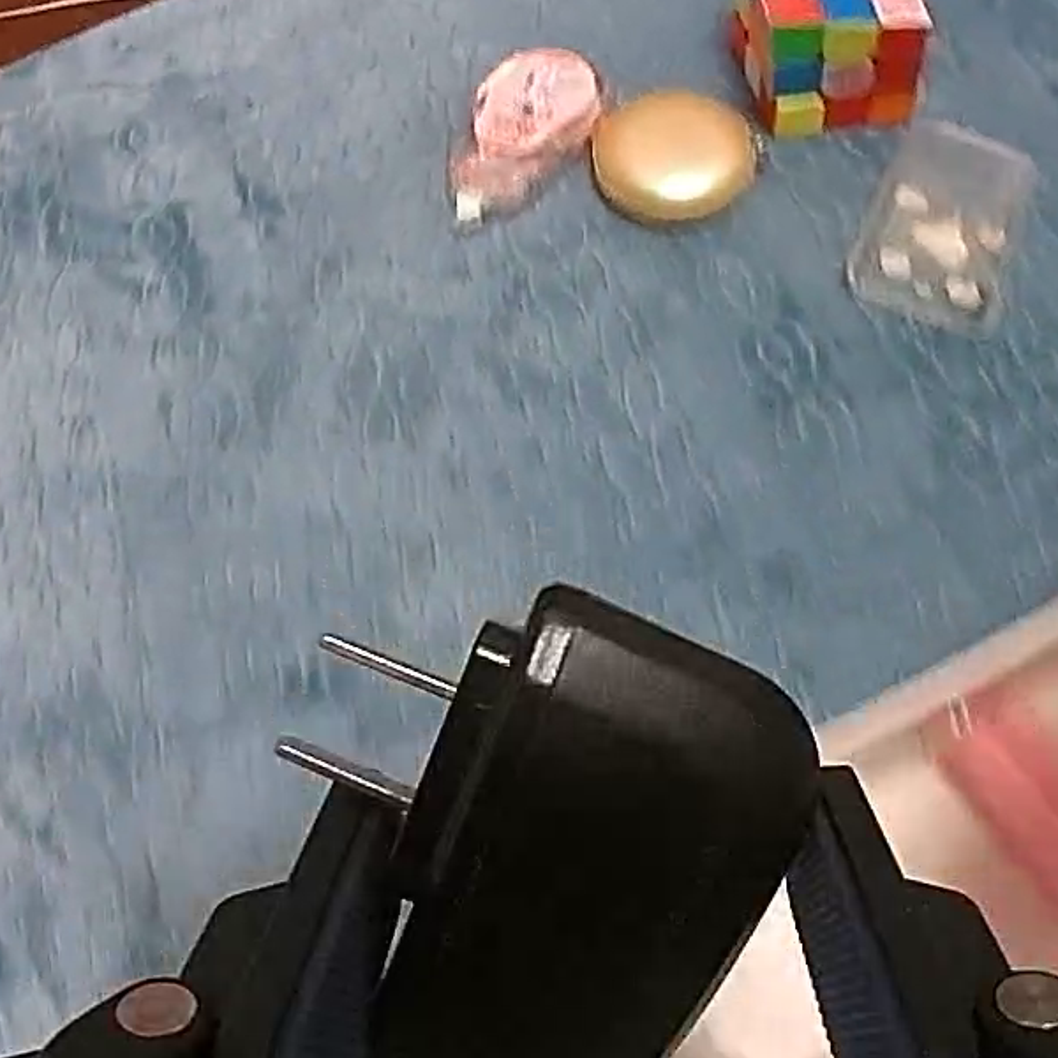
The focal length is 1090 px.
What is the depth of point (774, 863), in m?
0.101
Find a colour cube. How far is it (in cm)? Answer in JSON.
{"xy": [827, 27], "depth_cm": 31.3}
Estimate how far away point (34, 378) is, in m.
0.339
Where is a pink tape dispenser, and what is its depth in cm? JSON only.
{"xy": [521, 119], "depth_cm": 34.6}
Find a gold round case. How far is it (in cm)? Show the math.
Location: (674, 156)
Endpoints: (591, 158), (759, 158)
Span in pixels = 759 - 591 = 168 px
Actual span ~ 5.5 cm
Depth = focal length * actual span / span in pixels = 1090 * 5.5 / 168 = 35.7 cm
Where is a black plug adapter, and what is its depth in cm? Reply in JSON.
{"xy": [584, 896], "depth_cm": 9.8}
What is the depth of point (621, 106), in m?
0.348
